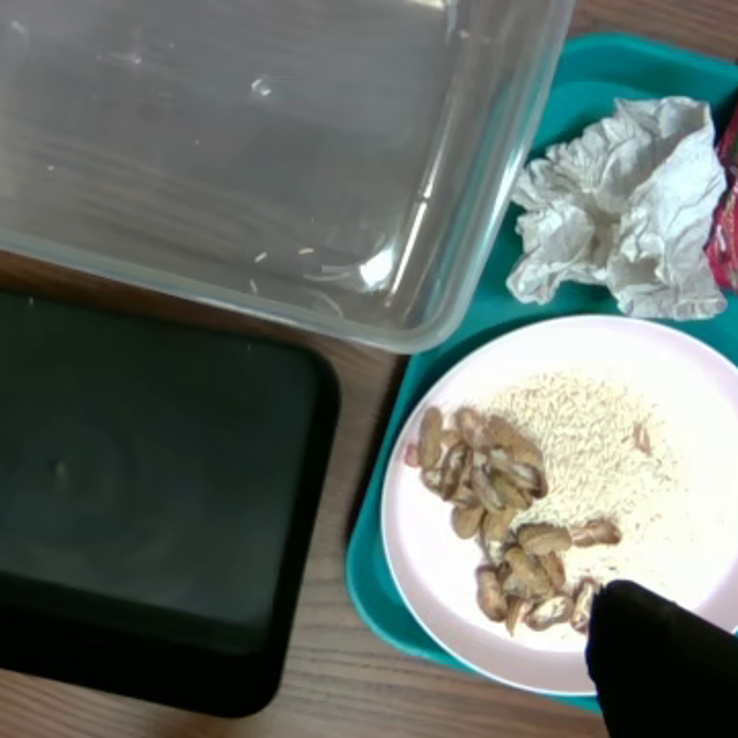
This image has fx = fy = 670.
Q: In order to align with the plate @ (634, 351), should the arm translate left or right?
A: For the plate @ (634, 351), it's right.
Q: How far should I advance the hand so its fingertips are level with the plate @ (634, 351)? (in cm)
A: Roughly 20.6 cm.
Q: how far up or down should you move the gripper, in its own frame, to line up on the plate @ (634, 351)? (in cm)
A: It's 5.3 cm down.
